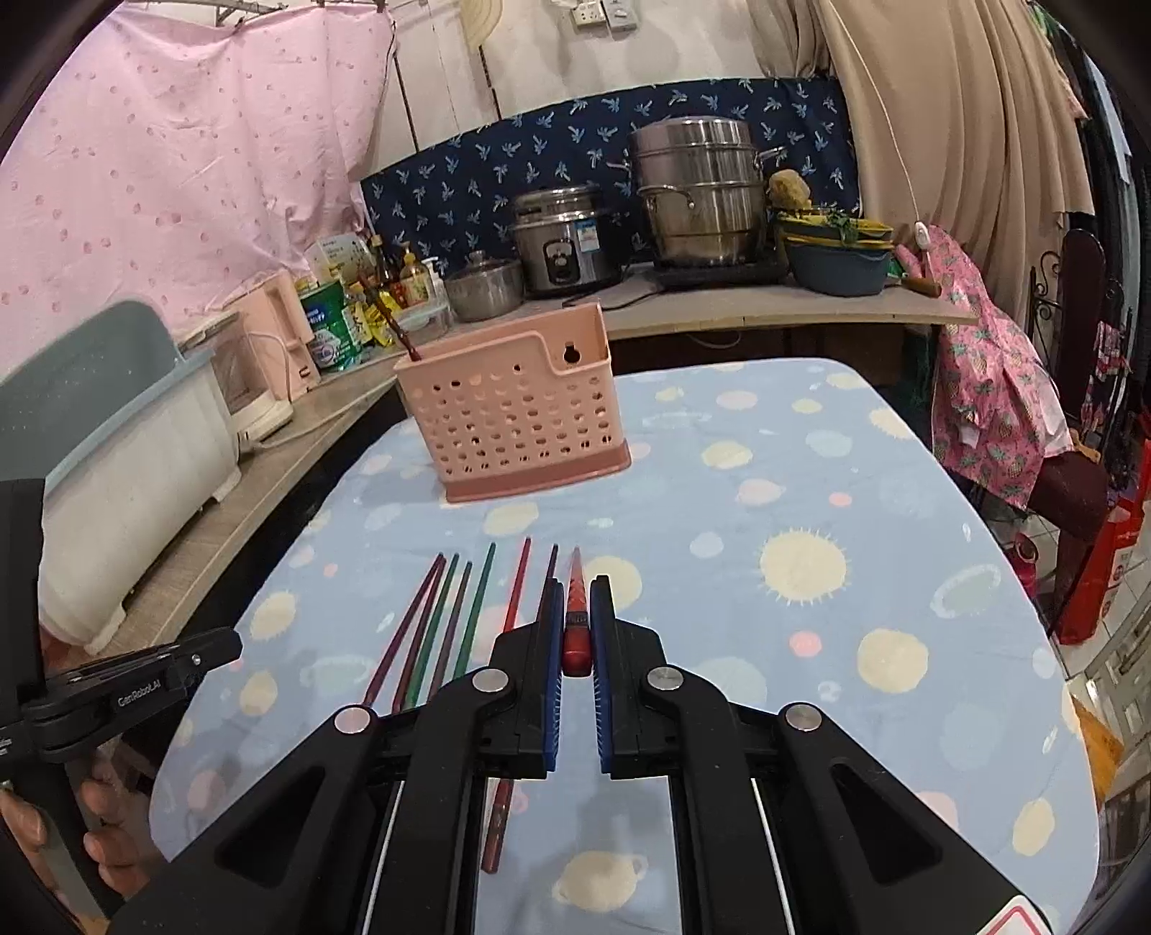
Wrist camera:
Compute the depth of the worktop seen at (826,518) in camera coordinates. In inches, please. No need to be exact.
12 inches.

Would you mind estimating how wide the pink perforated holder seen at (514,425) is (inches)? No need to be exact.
7 inches.

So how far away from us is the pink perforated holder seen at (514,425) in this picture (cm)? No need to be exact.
39 centimeters.

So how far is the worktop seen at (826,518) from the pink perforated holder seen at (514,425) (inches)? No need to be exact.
11 inches.

